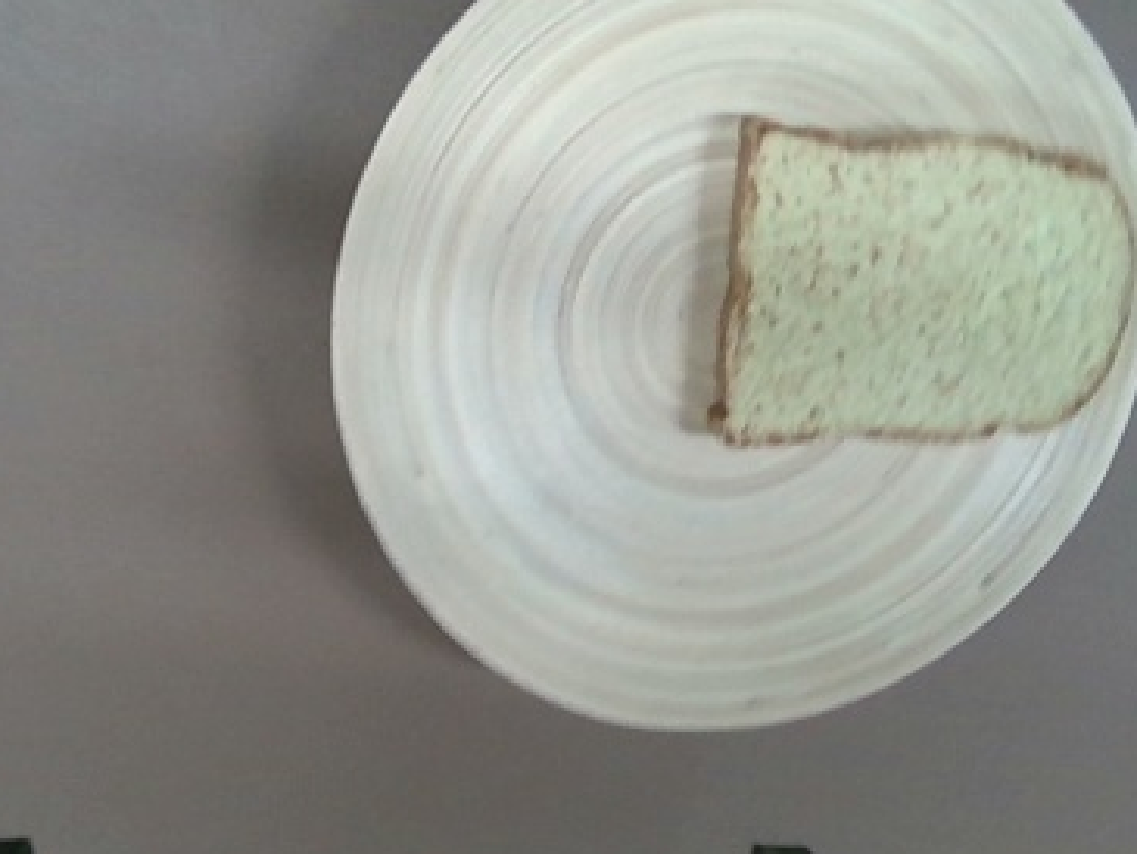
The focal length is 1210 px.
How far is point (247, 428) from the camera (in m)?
0.439
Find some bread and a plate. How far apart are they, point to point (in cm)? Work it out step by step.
Bread: at (926, 282), depth ≈ 42.9 cm
Plate: at (649, 571), depth ≈ 46.2 cm
Difference across the image ≈ 14.2 cm
Depth difference = 46.2 - 42.9 = 3.3 cm
Distance = √(difference across the image² + depth difference²) = √(14.2² + 3.3²) = 14.6 cm
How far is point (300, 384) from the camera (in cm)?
43.9
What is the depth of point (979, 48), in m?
0.414
